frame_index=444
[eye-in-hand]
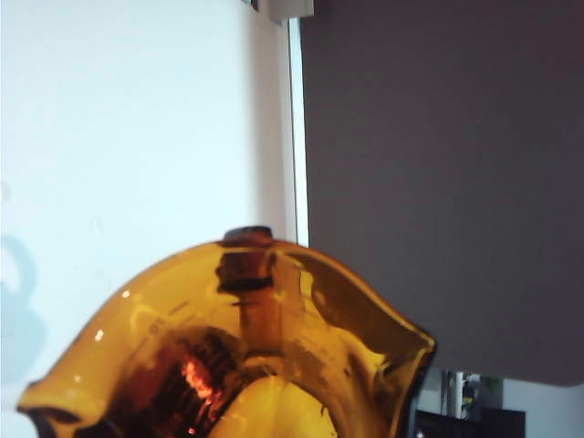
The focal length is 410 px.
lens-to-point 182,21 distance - 36.1 cm.
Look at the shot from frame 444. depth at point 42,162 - 24.7 cm.
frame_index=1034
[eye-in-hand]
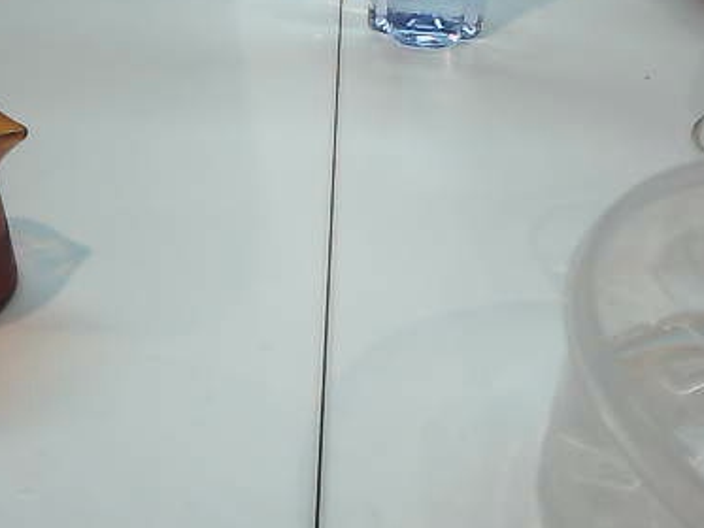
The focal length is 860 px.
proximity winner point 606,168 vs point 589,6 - Point 606,168.
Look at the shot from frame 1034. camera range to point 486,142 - 37.9 cm.
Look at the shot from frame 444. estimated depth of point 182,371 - 8.1 cm.
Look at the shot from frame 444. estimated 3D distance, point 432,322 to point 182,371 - 45.0 cm.
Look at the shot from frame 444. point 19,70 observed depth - 23.4 cm.
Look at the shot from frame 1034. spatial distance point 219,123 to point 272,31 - 9.7 cm.
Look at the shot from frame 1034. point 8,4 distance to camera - 45.7 cm.
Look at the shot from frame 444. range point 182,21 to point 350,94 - 21.8 cm.
